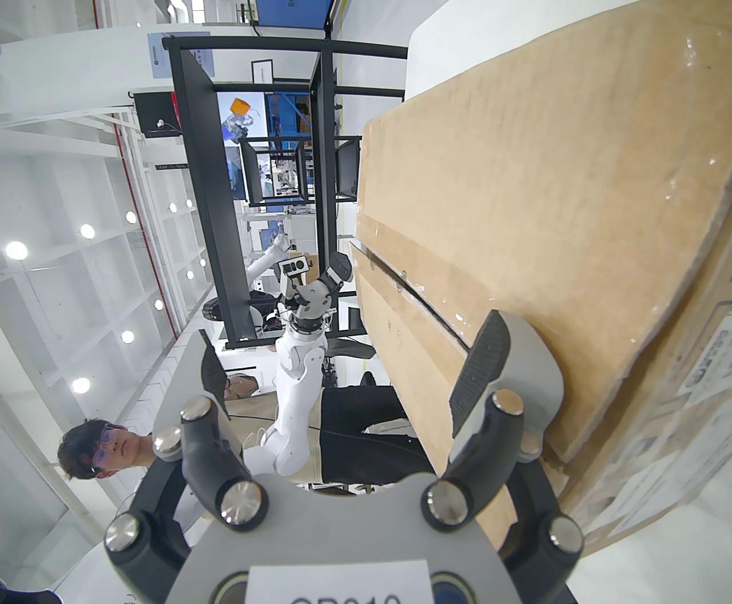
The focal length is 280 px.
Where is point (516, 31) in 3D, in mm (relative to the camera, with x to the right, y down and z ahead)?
(169, -288, 259)

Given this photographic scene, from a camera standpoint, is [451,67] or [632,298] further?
[451,67]

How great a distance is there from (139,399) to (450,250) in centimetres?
563.1

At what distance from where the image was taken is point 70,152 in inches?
134.81

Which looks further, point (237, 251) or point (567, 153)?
point (237, 251)

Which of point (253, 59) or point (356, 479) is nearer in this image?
point (356, 479)

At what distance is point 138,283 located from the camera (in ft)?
15.539

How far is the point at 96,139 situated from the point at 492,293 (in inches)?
238.33

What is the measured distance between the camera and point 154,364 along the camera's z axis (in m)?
4.828

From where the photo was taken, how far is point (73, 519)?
2.849 meters

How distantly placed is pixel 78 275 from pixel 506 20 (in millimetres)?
5167

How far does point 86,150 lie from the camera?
145.82 inches

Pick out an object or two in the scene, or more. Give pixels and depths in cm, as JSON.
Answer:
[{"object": "box", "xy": [543, 199], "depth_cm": 8.6}]

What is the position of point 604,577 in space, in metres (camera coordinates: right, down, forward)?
(0.229, 0.251, 0.223)

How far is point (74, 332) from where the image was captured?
3463mm

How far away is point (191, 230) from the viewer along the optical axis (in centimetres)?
540.1

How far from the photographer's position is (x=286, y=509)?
5.5 centimetres

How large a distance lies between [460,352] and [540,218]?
74 millimetres
